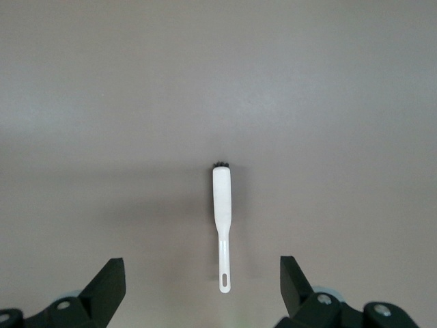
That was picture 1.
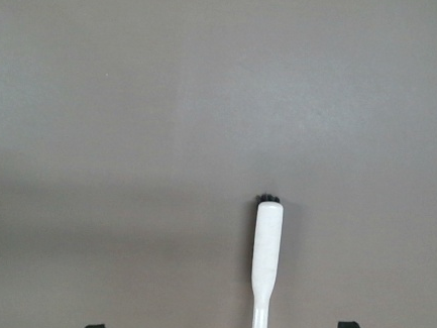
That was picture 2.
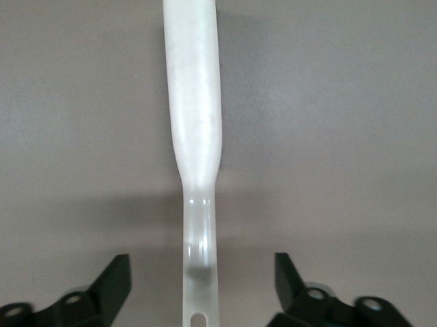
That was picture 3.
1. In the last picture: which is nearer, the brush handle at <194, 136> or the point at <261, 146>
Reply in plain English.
Pretty sure it's the brush handle at <194, 136>.
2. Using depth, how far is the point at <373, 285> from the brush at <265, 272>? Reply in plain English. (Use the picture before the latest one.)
About 20.0cm.
